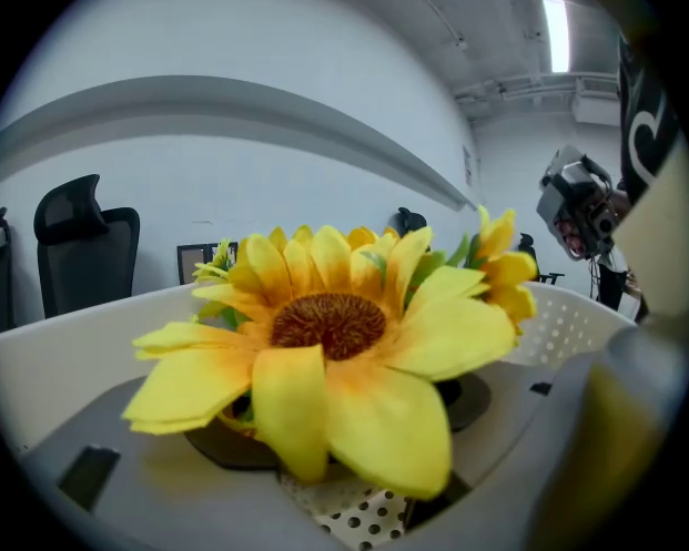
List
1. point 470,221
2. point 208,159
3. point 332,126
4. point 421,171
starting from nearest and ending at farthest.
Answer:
point 208,159 → point 332,126 → point 421,171 → point 470,221

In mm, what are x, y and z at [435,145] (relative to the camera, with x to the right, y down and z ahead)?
(733, -1030, 1035)

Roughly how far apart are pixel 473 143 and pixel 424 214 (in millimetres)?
1993

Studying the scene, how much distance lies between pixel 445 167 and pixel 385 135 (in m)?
0.85

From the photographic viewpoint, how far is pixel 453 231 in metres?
1.81

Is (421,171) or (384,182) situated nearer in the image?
(384,182)

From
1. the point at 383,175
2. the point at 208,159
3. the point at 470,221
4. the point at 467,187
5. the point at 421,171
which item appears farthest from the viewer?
the point at 470,221

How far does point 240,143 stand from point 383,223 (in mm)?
866

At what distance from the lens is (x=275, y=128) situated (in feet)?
1.72

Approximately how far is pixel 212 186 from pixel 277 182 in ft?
0.83

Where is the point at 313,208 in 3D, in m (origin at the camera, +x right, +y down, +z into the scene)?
(-0.141, -0.304, 0.722)

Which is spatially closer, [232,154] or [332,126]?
[232,154]

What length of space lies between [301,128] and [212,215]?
0.54m

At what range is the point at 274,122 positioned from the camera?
0.51 meters

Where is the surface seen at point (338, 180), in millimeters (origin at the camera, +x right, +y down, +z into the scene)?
(-26, -478, 766)

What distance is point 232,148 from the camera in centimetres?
45.7

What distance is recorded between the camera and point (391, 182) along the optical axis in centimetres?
100.0

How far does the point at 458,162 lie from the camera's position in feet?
4.57

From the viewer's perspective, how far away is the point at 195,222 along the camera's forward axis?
1.476ft

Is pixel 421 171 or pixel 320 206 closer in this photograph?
pixel 320 206

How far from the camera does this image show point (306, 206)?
70.0 cm

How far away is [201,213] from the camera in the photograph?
0.46 m

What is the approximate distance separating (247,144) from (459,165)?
2010mm
